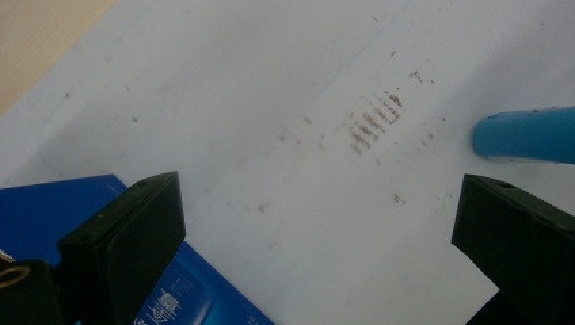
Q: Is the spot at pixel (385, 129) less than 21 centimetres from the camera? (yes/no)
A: No
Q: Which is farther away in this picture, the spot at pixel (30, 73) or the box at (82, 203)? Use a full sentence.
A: Given the spot at pixel (30, 73) and the box at (82, 203), the farther one from the lens is the spot at pixel (30, 73).
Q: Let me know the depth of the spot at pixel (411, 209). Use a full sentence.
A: The distance between the lens and the spot at pixel (411, 209) is 31.6 centimetres.
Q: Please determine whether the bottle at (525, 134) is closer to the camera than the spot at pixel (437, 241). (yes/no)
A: Yes
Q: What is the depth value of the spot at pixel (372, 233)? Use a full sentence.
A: The spot at pixel (372, 233) appears at a camera distance of 31.5 centimetres.
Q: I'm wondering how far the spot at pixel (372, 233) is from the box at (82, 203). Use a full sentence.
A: The actual distance between the box at (82, 203) and the spot at pixel (372, 233) is close to 26.7 centimetres.
